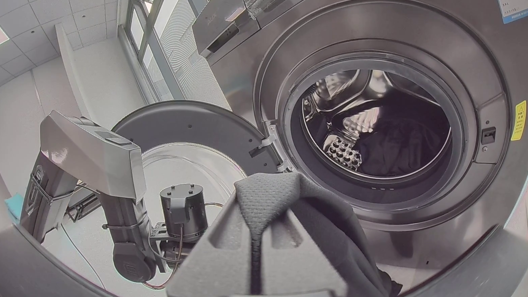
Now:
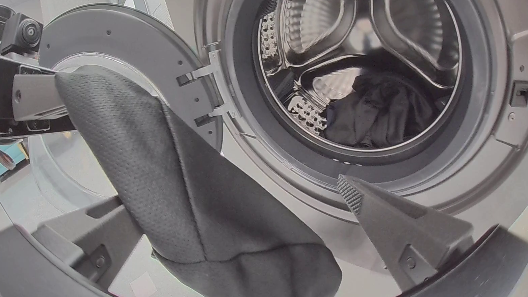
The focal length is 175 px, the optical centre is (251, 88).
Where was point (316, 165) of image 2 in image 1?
[360, 195]
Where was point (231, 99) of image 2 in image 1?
[288, 157]
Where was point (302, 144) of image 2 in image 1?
[347, 181]
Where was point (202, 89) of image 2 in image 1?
[268, 156]
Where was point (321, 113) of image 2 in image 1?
[353, 147]
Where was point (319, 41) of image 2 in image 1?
[343, 89]
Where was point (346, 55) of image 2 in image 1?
[367, 99]
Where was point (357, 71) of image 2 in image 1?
[378, 109]
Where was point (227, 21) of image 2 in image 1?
[285, 109]
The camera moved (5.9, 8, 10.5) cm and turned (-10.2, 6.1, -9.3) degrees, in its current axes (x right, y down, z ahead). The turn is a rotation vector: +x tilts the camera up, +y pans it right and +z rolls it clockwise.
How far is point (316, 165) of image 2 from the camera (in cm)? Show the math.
Same point in image 1: (360, 195)
Lens distortion: too large to triangulate
Depth ≈ 25.7 cm
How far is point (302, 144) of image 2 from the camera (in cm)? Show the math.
Same point in image 1: (347, 181)
Lens distortion: too large to triangulate
Depth ≈ 30.2 cm
